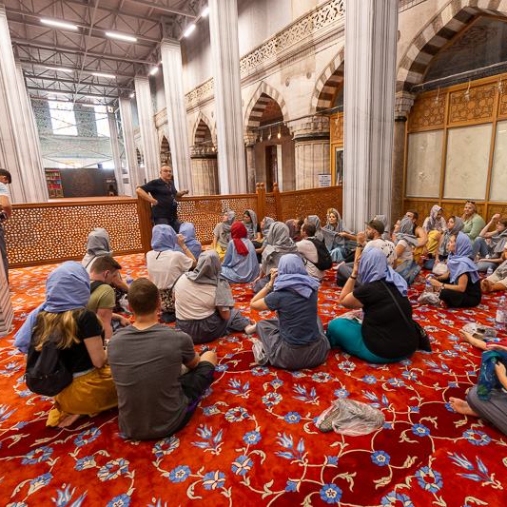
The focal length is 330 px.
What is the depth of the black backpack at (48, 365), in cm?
163.7
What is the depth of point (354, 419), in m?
1.828
